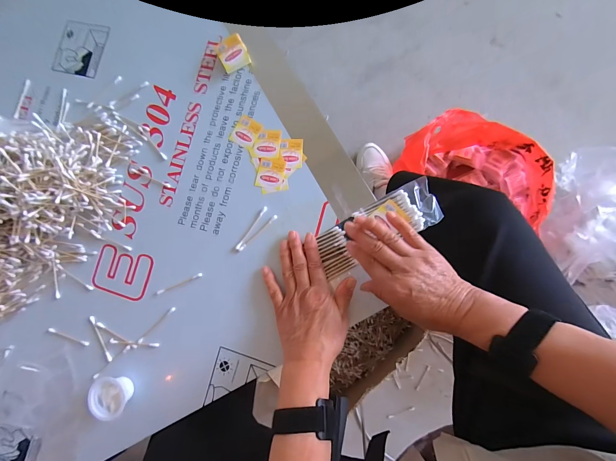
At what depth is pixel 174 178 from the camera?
435 millimetres

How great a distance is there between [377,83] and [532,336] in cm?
81.1

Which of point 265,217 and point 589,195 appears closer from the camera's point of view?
point 265,217

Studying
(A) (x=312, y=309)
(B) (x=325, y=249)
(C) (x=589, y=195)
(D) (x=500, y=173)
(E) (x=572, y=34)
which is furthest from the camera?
(E) (x=572, y=34)

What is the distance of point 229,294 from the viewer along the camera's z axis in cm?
40.5

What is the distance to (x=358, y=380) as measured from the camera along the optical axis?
740 mm

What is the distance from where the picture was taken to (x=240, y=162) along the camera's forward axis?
1.389ft

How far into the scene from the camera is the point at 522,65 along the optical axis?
822 mm

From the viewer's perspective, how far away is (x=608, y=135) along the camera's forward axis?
769 millimetres

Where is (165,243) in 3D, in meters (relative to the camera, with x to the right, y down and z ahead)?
(-0.213, 0.020, 0.427)

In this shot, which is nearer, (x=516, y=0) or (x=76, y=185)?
(x=76, y=185)

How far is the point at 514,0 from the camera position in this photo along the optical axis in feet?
2.722

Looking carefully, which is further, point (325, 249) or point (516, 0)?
point (516, 0)

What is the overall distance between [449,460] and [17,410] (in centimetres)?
60.0

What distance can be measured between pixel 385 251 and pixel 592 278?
60.6cm

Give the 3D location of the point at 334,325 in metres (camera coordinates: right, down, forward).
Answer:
(0.032, 0.114, 0.342)

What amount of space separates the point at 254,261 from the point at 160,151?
227 mm

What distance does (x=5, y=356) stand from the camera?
0.443m

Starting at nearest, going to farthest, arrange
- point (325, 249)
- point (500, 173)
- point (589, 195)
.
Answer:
point (325, 249)
point (589, 195)
point (500, 173)

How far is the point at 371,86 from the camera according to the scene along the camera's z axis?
0.863 metres

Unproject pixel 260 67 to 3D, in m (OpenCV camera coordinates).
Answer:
(-0.072, -0.248, 0.434)

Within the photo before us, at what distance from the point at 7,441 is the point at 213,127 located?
56.2 centimetres

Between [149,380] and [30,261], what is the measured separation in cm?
27.0
